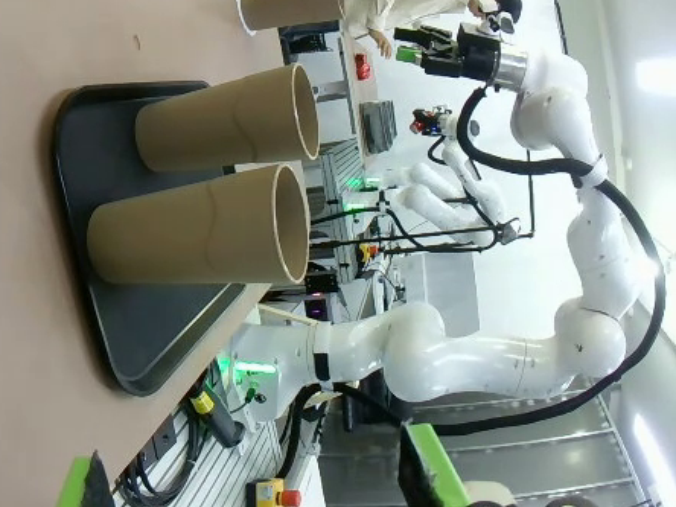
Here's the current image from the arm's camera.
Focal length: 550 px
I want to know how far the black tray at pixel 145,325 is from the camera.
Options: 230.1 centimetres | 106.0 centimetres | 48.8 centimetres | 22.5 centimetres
48.8 centimetres
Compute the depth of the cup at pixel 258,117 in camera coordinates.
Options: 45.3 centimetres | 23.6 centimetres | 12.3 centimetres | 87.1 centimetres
45.3 centimetres
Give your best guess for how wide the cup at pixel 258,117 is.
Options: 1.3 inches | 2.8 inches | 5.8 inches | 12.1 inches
2.8 inches
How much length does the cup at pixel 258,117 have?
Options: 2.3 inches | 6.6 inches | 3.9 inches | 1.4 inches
6.6 inches
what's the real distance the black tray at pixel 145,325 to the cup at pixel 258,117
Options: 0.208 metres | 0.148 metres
0.208 metres
